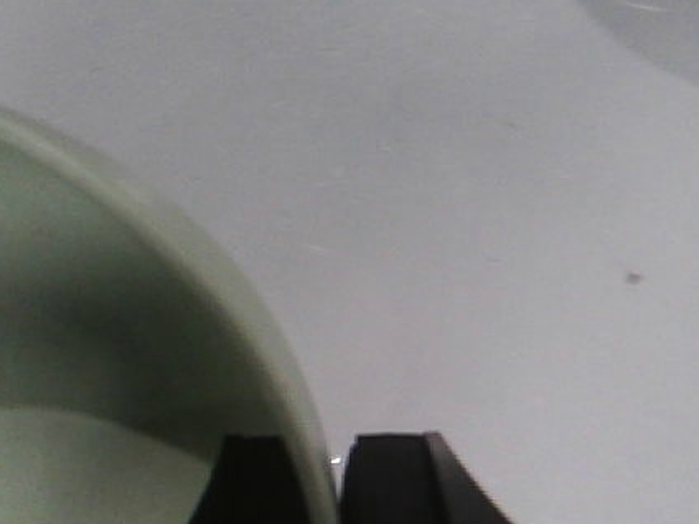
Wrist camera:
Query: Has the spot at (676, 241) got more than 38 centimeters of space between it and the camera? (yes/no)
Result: no
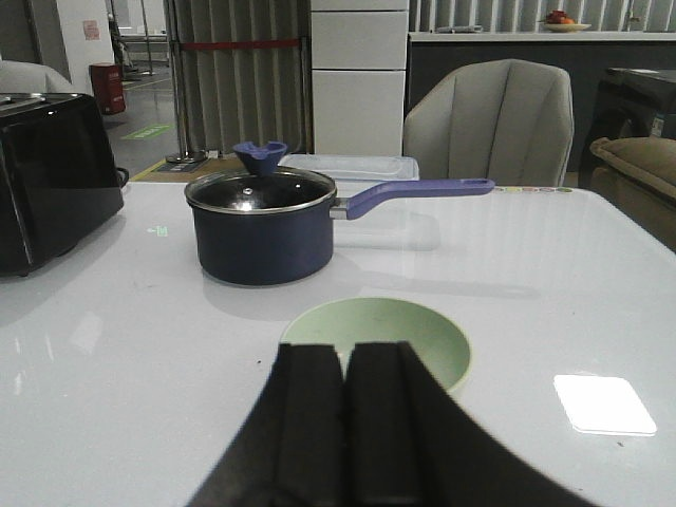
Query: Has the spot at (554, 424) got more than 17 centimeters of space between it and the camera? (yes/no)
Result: yes
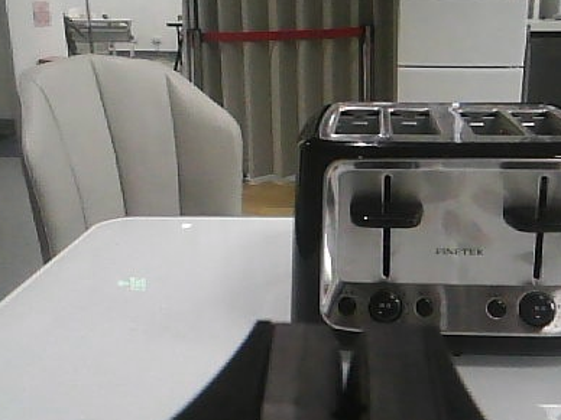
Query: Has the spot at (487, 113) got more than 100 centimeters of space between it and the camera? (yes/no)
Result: no
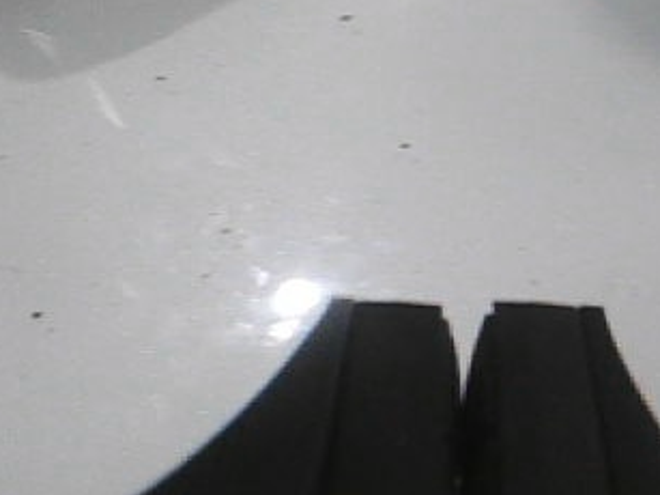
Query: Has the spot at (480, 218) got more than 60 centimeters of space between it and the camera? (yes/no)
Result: no
